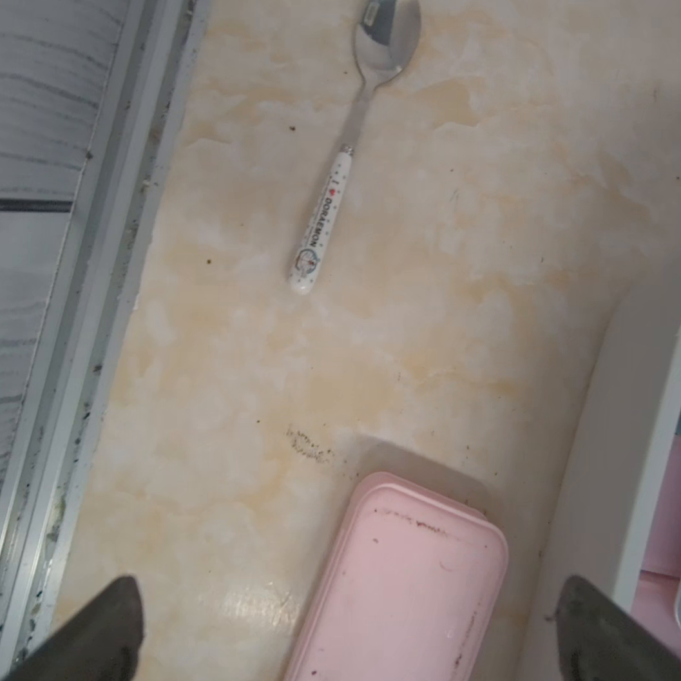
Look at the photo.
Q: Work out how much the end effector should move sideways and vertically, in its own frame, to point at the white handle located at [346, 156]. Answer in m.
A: right 0.007; up 0.064
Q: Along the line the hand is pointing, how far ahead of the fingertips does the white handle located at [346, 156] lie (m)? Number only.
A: 0.211
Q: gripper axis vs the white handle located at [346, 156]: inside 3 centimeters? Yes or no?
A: no
